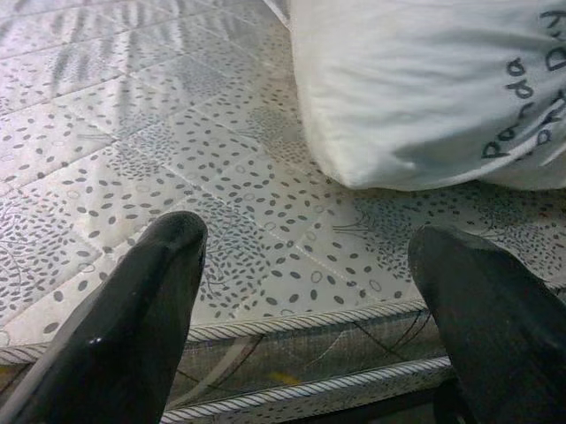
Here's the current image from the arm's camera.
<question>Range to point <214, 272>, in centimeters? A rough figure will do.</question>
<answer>The depth is 28 cm.</answer>
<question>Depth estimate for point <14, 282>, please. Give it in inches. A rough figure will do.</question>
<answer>Approximately 10 in.</answer>
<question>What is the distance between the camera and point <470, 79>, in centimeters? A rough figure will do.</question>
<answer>Roughly 28 cm.</answer>
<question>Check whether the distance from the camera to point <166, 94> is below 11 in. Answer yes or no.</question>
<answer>No</answer>
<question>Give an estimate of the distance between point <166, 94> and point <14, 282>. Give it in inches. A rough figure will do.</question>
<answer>I'd say 11 in.</answer>
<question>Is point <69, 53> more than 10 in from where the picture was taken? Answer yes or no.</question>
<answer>Yes</answer>
